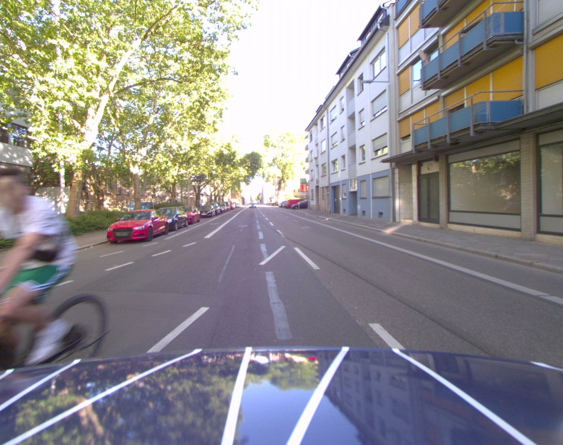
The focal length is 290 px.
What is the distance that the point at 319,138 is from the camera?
123 ft

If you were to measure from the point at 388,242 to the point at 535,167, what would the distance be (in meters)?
4.96

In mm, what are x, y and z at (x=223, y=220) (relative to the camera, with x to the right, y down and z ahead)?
(-5607, -231, 26265)

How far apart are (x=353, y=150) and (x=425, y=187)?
39.7ft

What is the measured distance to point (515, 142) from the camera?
10373 mm

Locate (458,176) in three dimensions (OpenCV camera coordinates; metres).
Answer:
(7.75, -2.13, 13.67)

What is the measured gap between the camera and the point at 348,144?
26506mm

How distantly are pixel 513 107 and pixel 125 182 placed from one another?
2163 inches

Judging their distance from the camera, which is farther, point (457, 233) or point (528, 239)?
point (457, 233)

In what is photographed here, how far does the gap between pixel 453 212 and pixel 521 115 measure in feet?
15.8

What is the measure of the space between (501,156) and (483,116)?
2.07 metres

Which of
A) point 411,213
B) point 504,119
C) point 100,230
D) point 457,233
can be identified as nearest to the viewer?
point 504,119

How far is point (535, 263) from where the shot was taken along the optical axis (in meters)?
7.80

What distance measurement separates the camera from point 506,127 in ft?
31.0

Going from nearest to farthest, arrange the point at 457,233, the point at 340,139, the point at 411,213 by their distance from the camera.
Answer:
the point at 457,233 → the point at 411,213 → the point at 340,139

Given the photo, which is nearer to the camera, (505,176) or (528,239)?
(528,239)

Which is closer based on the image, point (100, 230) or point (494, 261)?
point (494, 261)

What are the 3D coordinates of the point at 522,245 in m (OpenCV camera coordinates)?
(7.45, 0.67, 9.99)

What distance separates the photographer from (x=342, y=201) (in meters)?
29.0

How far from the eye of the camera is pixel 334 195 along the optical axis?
1292 inches

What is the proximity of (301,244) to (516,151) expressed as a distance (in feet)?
25.5

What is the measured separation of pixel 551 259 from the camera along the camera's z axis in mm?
8064

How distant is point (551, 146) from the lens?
9.25 metres
